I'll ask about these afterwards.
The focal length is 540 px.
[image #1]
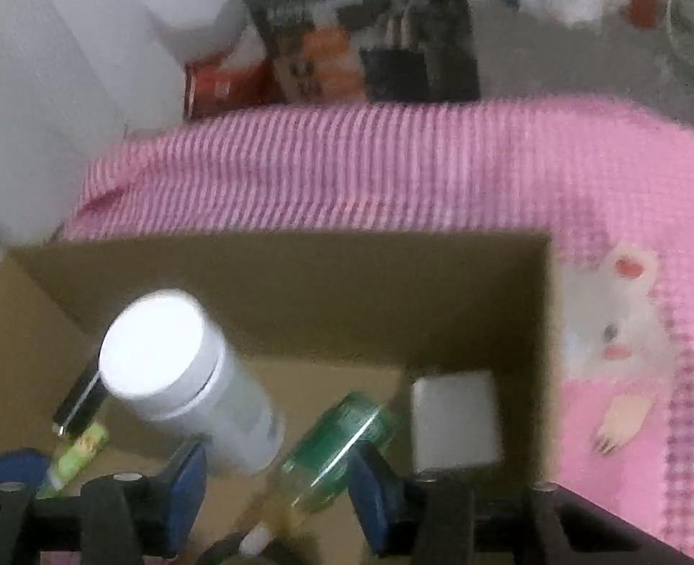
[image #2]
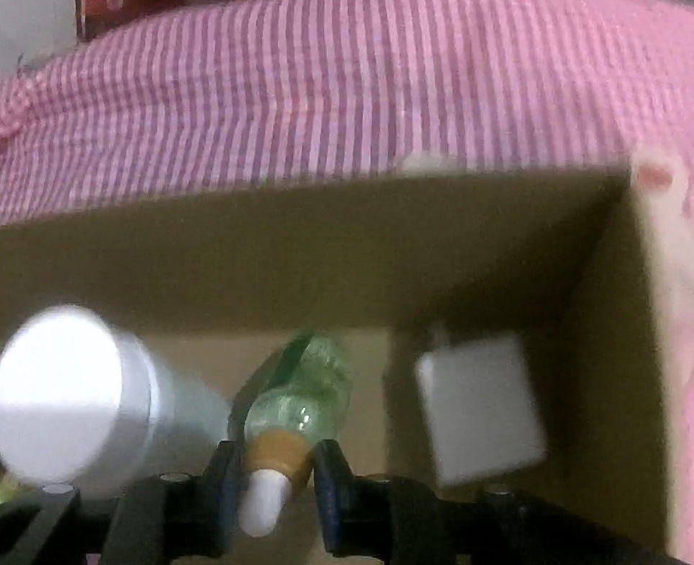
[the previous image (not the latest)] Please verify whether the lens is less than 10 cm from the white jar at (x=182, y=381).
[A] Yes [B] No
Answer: [B]
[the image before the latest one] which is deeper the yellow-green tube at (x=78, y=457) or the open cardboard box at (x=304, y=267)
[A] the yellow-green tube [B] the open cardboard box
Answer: [A]
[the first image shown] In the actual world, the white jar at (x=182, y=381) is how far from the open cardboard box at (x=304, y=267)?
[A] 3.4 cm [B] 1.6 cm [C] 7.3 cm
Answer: [C]
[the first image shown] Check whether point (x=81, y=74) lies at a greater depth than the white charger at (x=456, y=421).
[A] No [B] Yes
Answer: [B]
